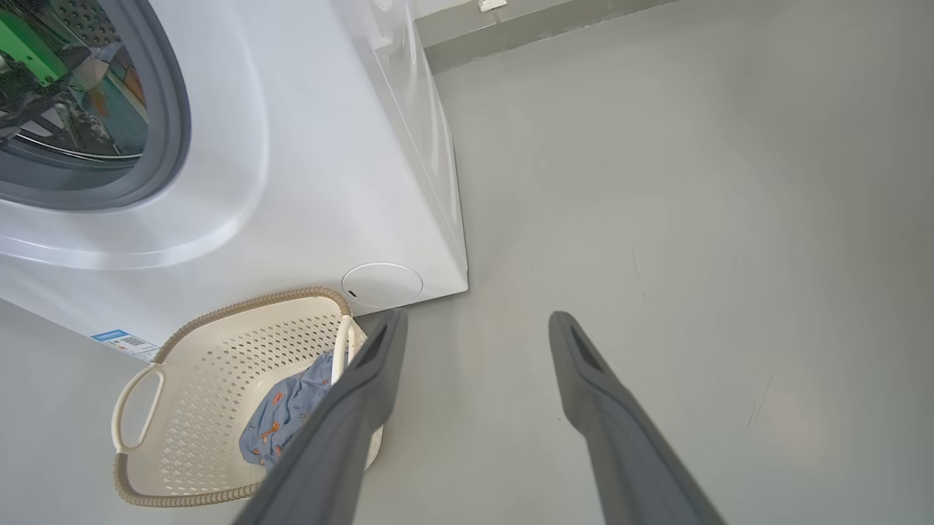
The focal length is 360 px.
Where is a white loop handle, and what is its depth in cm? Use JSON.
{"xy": [154, 369], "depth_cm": 42.3}
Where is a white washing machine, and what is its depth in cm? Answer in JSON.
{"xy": [228, 173], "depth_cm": 33.2}
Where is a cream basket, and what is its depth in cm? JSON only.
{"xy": [251, 343], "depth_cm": 49.0}
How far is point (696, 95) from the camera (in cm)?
63.2
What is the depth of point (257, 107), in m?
0.277
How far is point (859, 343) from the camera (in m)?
0.351
